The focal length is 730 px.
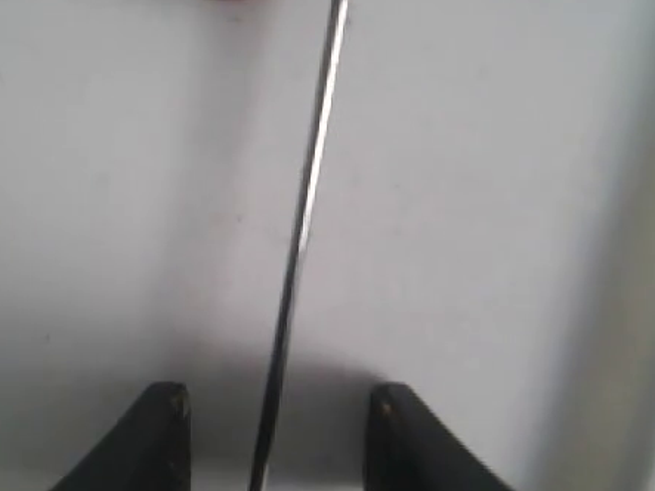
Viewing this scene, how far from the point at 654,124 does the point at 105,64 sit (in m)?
0.086

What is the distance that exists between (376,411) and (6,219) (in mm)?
67

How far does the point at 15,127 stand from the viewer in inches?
4.51

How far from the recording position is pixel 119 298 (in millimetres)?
121

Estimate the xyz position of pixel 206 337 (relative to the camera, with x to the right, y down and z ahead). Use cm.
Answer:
(-2.1, 1.6, 12.3)

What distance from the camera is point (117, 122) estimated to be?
11.5 centimetres

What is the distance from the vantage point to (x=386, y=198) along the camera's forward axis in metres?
0.119

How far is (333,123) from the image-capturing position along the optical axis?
4.55 inches

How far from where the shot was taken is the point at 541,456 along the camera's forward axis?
0.425 ft

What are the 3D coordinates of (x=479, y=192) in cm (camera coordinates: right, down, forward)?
(2.4, -0.8, 11.9)

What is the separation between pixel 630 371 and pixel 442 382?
0.030 meters

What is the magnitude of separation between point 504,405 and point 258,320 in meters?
0.044

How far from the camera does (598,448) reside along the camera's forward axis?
12.7 centimetres

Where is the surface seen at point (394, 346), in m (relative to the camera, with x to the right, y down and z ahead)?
(0.011, 0.017, 0.124)

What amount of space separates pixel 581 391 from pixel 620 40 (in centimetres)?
5.7

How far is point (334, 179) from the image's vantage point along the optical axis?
0.118m

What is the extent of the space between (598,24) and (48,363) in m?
0.104

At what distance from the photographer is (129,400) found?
12.5 cm
